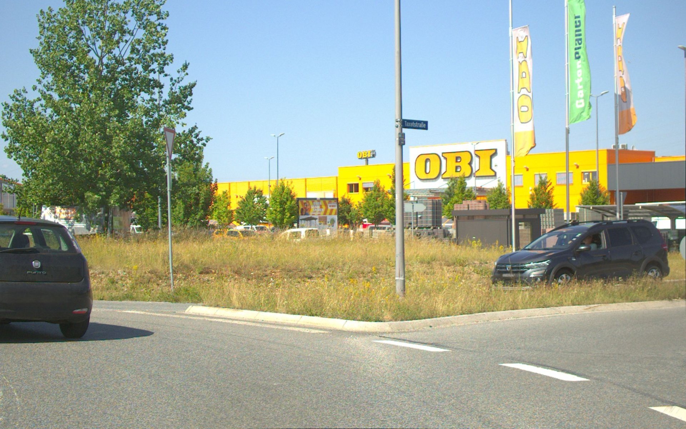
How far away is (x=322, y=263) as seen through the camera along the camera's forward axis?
104 feet

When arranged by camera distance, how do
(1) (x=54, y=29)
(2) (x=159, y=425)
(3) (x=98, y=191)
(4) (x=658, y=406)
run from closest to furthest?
1. (2) (x=159, y=425)
2. (4) (x=658, y=406)
3. (3) (x=98, y=191)
4. (1) (x=54, y=29)

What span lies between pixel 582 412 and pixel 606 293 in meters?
13.6

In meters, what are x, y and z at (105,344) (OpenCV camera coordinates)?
(-2.71, 1.53, 14.09)

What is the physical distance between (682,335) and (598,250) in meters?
9.75

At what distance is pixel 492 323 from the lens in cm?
1819

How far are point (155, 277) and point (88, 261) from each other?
15.2m

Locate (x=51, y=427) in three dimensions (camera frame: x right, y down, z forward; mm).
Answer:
(-1965, 1467, 8330)

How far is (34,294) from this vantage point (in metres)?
13.5

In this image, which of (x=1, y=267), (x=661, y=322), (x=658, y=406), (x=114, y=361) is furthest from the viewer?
(x=661, y=322)

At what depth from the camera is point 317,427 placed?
8563 millimetres

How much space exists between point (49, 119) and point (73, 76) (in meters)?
2.47

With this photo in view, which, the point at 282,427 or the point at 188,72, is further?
the point at 188,72

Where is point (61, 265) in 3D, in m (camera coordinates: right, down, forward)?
(-3.18, 0.62, 13.93)

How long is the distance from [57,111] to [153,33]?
13.6ft

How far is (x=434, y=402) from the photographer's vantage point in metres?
9.65

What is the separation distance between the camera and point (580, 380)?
11.0 metres

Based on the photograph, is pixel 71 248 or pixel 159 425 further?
pixel 71 248

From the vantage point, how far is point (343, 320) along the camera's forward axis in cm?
1703

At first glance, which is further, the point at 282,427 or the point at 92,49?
the point at 92,49

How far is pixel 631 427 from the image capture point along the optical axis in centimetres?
866

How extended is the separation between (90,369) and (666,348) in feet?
23.0

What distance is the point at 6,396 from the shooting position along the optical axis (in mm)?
9820
